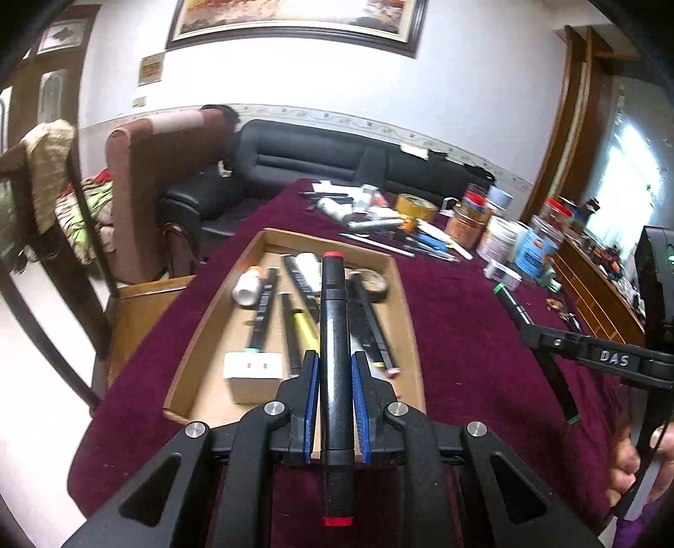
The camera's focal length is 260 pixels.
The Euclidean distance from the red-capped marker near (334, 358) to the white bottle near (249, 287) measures 19.4 centimetres.
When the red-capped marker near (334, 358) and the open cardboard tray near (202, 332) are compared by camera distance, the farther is the open cardboard tray.
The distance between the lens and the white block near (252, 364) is 18.4 centimetres.
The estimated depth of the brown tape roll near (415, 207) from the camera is 61.0 centimetres.
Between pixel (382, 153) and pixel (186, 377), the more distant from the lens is pixel (382, 153).
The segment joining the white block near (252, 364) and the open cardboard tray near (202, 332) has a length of 7.0 centimetres.
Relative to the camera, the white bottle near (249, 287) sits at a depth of 28.2 centimetres.
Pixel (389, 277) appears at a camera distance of 36.9 centimetres.
